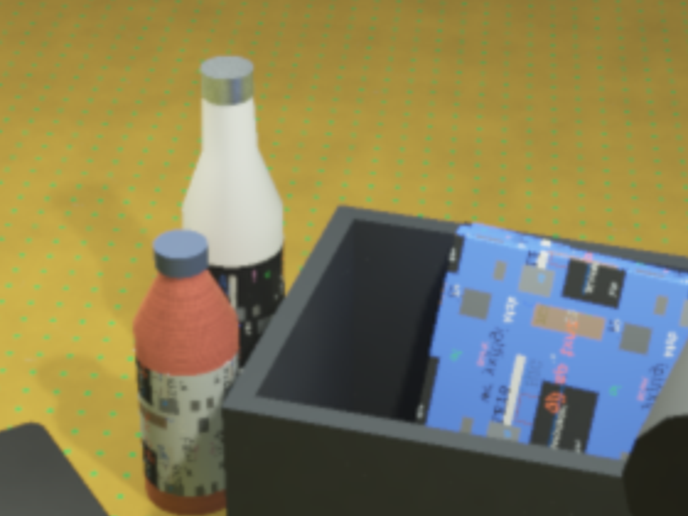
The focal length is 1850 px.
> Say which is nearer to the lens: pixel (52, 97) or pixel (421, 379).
pixel (421, 379)
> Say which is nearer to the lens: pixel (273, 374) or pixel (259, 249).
pixel (273, 374)
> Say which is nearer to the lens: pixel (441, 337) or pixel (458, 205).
pixel (441, 337)
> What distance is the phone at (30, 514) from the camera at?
roughly 107.5 cm
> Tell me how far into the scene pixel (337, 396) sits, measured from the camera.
roughly 107.0 cm
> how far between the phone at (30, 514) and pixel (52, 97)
roughly 54.5 cm
